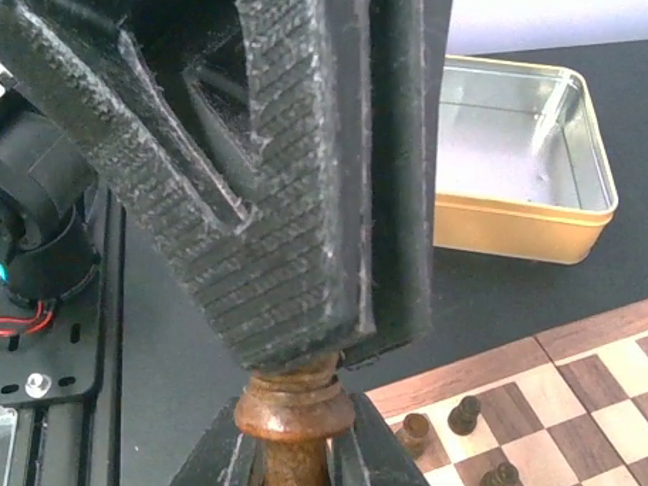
How far from the camera would you say the board at column 584, row 456 is? (Unit: centimetres) Answer in JSON. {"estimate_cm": 31.5}
Which is further off, the spot at pixel column 201, row 152 or the spot at pixel column 60, row 304? Answer in JSON. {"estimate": "spot at pixel column 60, row 304"}
Guess how far the spot at pixel column 610, row 179 is from the lens. (Unit: centimetres) Answer in JSON. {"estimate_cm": 41.4}
If I drew a straight line from the spot at pixel column 73, row 34 to the board at column 584, row 456, how long would it be? (Unit: centimetres) Answer in JSON. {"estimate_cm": 33.3}
Is it the spot at pixel column 638, row 247 or the spot at pixel column 51, row 255 that's closer to the camera? Answer in JSON. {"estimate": "spot at pixel column 51, row 255"}
Give me the depth of the spot at pixel column 73, row 34. (Unit: centimetres) Answer in JSON. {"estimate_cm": 7.3}
